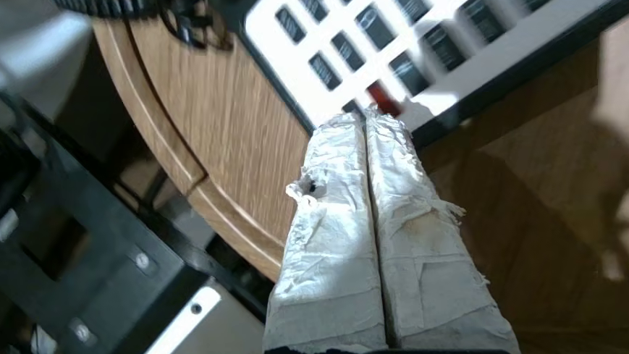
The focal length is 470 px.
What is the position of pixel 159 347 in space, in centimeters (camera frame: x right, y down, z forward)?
(-13.9, 15.3, 42.5)

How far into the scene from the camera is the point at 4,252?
1.507ft

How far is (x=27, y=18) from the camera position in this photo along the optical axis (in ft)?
1.593

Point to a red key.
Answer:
[381, 100]

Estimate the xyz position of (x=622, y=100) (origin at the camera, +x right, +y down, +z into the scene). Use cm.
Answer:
(11.8, -2.9, 17.3)

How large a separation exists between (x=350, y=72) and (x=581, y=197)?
0.109 m

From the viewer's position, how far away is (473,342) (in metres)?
0.072

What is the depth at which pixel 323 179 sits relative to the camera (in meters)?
0.100

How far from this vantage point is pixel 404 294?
7.8cm

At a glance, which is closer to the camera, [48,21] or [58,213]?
[58,213]

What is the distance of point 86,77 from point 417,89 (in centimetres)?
59.7

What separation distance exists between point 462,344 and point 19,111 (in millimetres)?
509

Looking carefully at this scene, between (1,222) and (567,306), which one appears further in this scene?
(1,222)

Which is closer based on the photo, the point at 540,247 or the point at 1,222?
the point at 540,247

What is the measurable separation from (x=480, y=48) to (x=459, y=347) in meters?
0.107

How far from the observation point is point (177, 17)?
19.7cm

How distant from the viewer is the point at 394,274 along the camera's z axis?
81 mm

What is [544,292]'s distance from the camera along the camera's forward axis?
0.205m
